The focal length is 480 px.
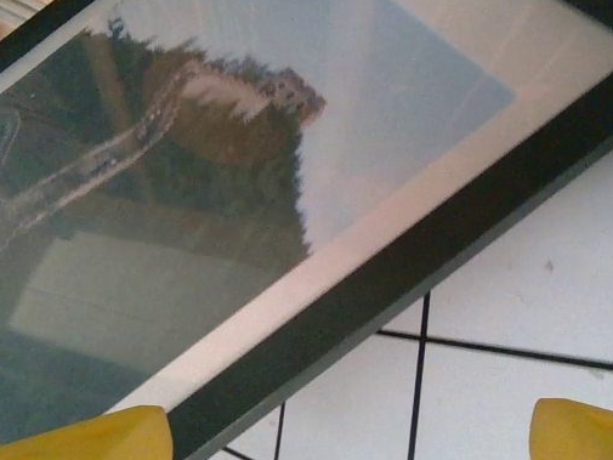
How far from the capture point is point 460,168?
19.2 centimetres

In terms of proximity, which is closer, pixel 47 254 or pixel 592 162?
pixel 592 162

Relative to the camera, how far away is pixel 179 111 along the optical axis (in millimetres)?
264

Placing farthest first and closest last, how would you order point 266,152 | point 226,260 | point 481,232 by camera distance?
point 266,152, point 226,260, point 481,232

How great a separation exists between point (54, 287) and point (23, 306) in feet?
0.06

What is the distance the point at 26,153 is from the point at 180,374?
7.24 inches

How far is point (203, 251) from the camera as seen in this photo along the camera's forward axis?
0.22m

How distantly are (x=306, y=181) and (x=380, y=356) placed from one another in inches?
4.51

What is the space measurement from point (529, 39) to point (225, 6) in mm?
173

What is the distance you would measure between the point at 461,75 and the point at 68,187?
0.21m

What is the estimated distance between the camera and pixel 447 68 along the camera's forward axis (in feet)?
0.72

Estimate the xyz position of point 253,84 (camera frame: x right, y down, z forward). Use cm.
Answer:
(-2.7, -7.6, 25.5)

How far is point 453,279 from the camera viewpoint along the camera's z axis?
0.807 ft

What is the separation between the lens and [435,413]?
0.24 metres

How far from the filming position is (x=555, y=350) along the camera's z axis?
20.4 centimetres

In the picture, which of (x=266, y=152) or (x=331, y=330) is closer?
(x=331, y=330)

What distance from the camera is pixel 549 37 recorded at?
208 mm

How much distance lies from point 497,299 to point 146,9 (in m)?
0.27

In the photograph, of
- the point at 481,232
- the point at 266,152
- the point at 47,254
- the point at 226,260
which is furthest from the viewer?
the point at 47,254

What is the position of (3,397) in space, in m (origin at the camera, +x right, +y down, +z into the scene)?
(-0.138, 0.076, 0.222)

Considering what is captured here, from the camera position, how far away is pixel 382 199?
19.8cm

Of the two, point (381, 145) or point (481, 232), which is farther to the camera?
point (381, 145)

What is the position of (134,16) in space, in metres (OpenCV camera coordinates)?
(-0.109, -0.135, 0.315)
